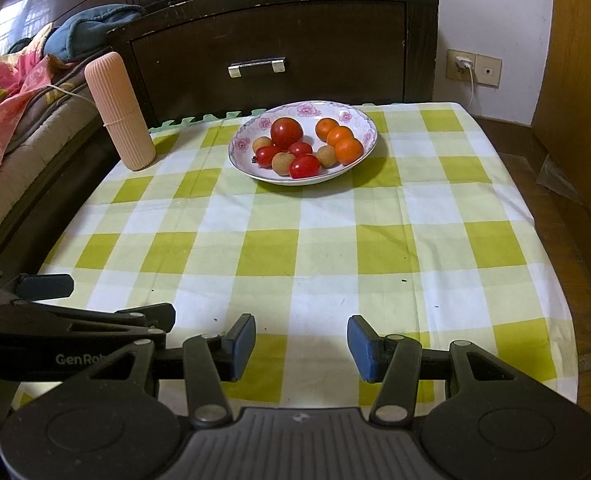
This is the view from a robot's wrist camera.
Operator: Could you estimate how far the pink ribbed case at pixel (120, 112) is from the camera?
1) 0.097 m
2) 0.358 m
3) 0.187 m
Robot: 2
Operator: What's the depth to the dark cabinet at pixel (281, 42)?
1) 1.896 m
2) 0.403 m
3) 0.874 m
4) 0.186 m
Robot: 2
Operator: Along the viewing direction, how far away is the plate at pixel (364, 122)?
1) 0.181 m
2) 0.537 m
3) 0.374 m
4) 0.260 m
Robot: 3
